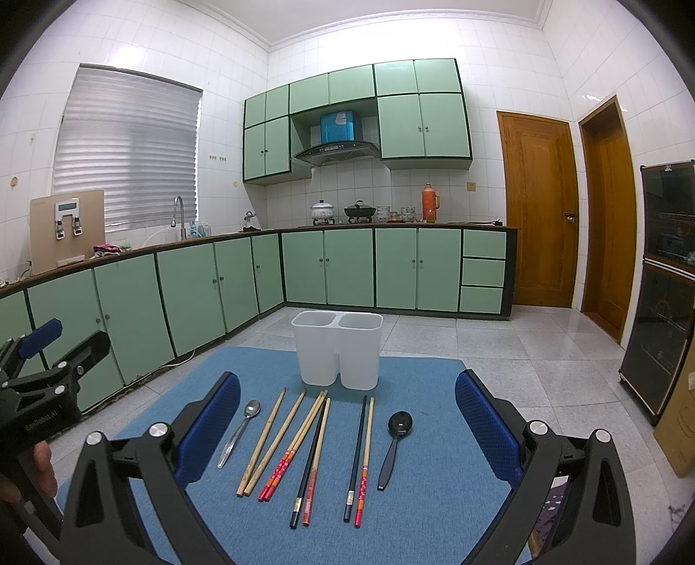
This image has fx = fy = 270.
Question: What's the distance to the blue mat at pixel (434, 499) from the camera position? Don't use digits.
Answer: twenty-two centimetres

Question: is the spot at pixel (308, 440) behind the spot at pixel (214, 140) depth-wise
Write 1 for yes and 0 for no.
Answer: 0

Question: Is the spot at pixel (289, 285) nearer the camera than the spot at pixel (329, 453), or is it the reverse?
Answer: the spot at pixel (329, 453)

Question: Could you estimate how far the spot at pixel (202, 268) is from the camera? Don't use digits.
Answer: one hundred sixty-five centimetres

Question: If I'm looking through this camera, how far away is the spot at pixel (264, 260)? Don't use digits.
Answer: two hundred thirty-five centimetres

